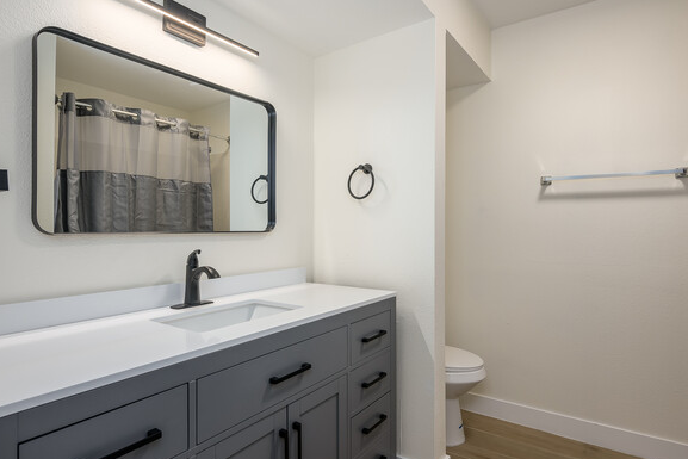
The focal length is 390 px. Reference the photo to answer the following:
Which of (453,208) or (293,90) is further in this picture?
(453,208)

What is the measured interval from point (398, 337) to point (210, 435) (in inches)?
43.9

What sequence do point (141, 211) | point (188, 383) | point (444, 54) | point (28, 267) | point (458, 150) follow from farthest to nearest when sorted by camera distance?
point (458, 150)
point (444, 54)
point (141, 211)
point (28, 267)
point (188, 383)

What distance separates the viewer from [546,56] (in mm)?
2319

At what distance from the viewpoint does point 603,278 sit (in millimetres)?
2157

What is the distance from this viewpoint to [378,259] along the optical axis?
203 centimetres

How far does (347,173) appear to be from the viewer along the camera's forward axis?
216 cm

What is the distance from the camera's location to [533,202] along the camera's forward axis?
7.77ft

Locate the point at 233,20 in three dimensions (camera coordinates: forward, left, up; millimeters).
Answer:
(1838, 513, 970)

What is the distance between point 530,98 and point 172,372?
241 cm

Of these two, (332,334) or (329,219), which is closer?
(332,334)

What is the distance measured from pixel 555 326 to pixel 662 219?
814 millimetres

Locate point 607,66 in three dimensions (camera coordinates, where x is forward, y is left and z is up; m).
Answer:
(2.13, -1.48, 0.92)

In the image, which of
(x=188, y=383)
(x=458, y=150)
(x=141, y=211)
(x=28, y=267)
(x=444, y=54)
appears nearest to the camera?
(x=188, y=383)

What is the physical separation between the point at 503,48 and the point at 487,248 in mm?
1299

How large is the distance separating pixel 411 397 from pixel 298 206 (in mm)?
1156

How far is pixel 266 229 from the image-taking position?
200 centimetres

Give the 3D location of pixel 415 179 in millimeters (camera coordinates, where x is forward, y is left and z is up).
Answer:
(1895, -352, 245)

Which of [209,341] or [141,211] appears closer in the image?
[209,341]

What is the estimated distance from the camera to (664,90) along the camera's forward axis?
198 cm

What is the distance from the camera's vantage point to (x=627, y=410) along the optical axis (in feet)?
6.82

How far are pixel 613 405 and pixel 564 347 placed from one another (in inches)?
14.6

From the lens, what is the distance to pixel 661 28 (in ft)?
6.52
